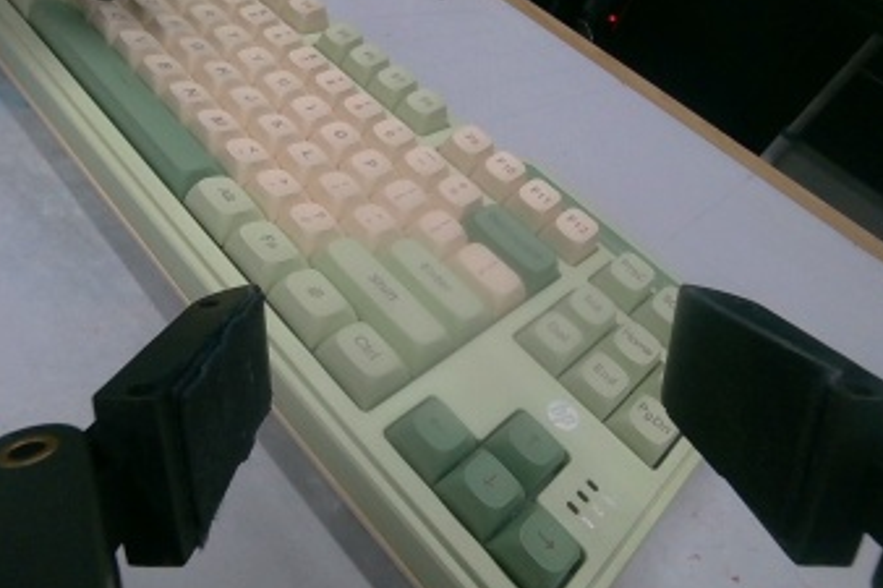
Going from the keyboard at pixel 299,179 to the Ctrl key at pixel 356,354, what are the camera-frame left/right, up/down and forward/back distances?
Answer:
2.6 cm right, then 5.8 cm down, then 4.6 cm back
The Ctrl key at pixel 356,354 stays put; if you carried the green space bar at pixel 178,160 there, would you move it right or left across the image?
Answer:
right
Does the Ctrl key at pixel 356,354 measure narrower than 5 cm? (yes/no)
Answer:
yes
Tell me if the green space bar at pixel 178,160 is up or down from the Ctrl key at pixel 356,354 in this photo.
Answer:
up
